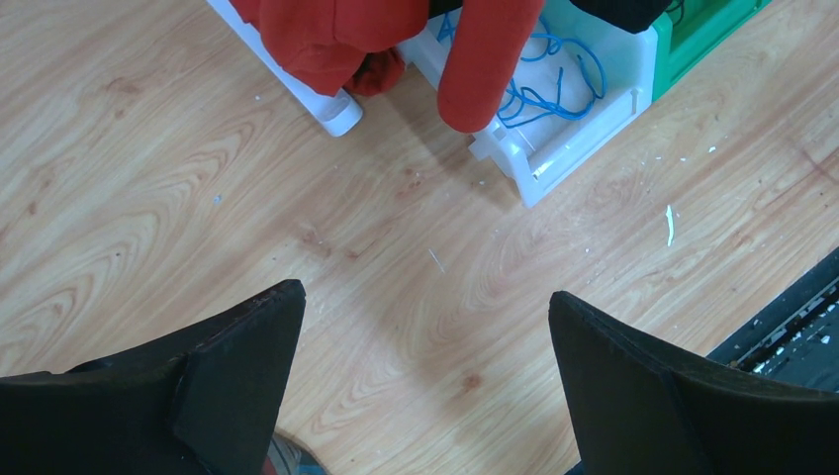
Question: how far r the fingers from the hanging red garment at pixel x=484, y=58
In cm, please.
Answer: 9.4

